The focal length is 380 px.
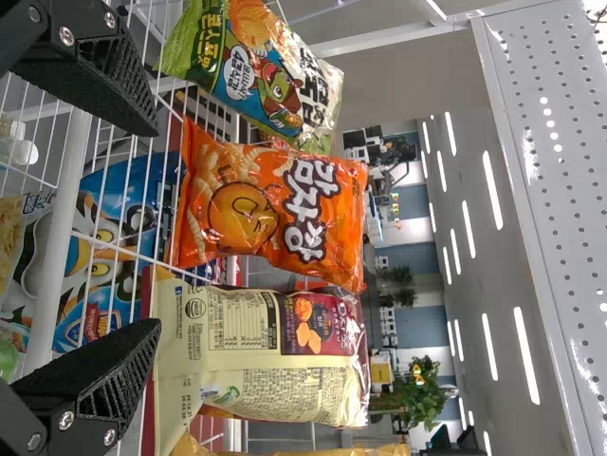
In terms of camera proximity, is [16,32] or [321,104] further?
[321,104]

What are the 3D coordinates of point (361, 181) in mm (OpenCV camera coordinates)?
(67, -54, 462)

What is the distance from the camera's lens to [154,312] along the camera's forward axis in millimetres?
317

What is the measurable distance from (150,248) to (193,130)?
0.481ft

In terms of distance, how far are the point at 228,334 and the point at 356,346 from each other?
0.17 meters

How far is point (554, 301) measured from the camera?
14.55 inches

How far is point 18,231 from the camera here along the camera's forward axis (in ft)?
1.41

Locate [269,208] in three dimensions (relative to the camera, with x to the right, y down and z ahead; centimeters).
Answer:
(-3.8, -1.8, 37.9)

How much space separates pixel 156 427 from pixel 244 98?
1.092 feet

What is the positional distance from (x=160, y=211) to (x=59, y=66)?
1.165ft

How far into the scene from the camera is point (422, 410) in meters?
5.62

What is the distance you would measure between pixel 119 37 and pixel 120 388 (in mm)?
111

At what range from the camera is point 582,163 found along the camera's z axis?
15.77 inches

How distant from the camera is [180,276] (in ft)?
1.23

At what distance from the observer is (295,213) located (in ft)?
1.27

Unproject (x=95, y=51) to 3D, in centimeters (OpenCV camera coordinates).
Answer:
(-6.5, -5.4, 11.4)

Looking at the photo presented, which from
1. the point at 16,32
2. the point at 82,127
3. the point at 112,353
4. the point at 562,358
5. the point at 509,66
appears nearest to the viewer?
the point at 16,32

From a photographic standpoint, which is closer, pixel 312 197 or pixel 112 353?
pixel 112 353

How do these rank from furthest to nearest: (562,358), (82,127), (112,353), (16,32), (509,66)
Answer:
1. (509,66)
2. (562,358)
3. (82,127)
4. (112,353)
5. (16,32)

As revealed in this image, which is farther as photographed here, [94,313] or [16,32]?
[94,313]

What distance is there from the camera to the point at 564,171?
15.87 inches

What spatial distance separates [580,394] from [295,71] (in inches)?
17.93

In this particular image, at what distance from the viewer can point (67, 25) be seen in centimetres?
9.8
